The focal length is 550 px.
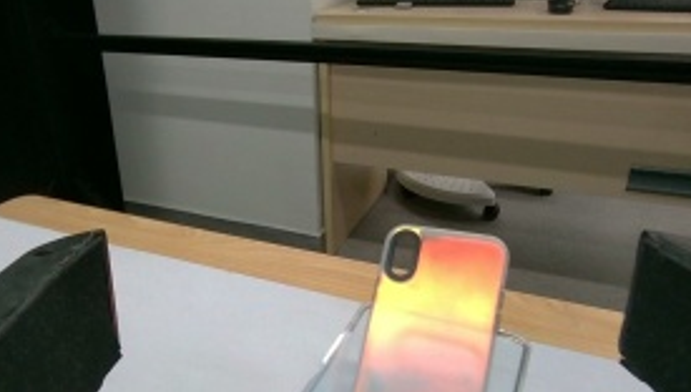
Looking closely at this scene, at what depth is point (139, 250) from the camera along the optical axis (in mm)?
590

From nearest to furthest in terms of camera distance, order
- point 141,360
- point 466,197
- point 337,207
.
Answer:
point 141,360
point 337,207
point 466,197

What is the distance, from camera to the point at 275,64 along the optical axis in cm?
155.9

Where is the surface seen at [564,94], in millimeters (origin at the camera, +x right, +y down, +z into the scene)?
(515, -239, 1323)

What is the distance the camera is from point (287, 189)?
5.585 ft

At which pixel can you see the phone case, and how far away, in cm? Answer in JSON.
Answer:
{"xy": [425, 378], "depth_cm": 29.0}

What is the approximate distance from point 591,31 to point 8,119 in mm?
1506

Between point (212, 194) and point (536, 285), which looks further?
point (212, 194)

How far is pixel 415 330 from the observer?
30.8 cm

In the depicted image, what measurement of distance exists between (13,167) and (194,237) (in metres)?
1.196

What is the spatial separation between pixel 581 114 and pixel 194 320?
1157mm

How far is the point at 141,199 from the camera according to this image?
6.345 feet

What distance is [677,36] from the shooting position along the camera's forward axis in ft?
3.798

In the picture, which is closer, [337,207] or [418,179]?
[337,207]

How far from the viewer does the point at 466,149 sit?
4.840ft

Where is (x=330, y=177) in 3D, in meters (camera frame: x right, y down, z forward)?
(-0.047, -0.056, 1.655)

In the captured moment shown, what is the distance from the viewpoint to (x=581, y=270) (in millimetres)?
1678

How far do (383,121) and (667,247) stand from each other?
1464 mm
